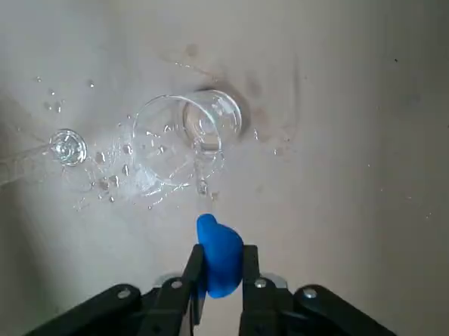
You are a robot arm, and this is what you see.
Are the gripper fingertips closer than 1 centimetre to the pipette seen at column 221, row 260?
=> no
